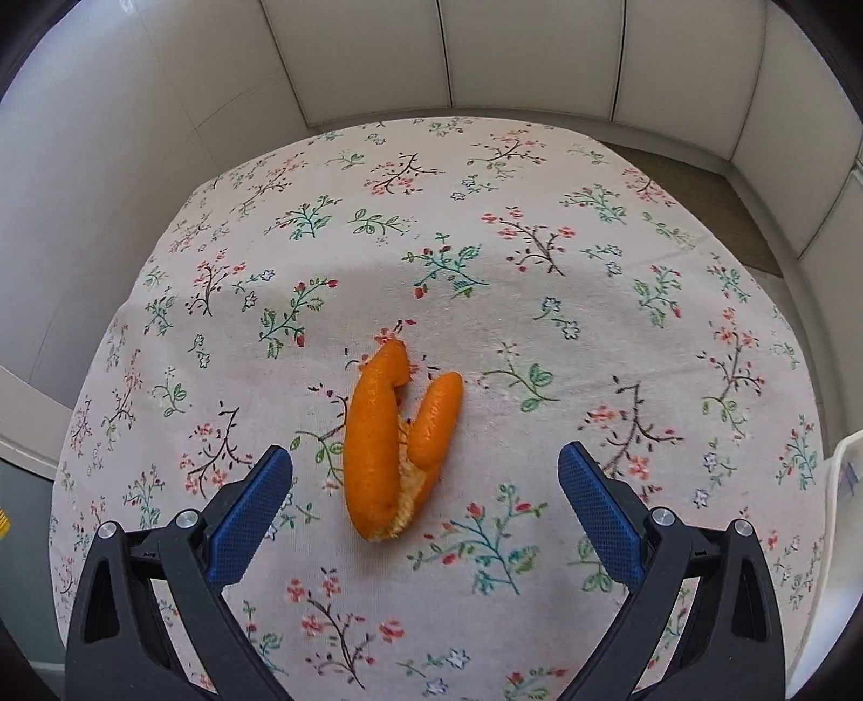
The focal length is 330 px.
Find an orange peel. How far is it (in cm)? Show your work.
Location: (394, 458)
Edges: (345, 428), (444, 458)
Size in pixels = √((444 − 345)² + (458 − 428)²) = 103 px
True size ≈ 3.9 cm
Depth = focal length × true size ÷ size in pixels = 330 × 3.9 ÷ 103 = 12.5 cm
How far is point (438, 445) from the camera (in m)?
0.12
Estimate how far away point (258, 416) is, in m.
0.15
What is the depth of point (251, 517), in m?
0.07
